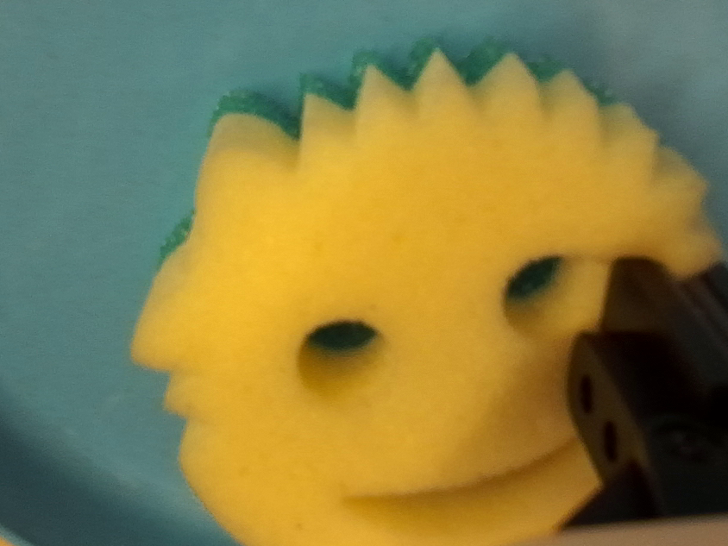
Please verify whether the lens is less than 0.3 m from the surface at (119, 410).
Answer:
Yes
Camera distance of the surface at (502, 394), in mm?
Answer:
The camera is separated from the surface at (502, 394) by 160 mm.
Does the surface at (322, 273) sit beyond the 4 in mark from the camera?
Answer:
Yes
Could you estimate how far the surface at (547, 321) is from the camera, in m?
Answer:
Looking through the camera, the surface at (547, 321) is about 0.159 m away.
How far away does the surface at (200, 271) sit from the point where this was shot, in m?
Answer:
Seen from the camera, the surface at (200, 271) lies at a depth of 0.144 m.
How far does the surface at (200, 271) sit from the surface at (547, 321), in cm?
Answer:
The surface at (547, 321) and the surface at (200, 271) are 6.0 cm apart.
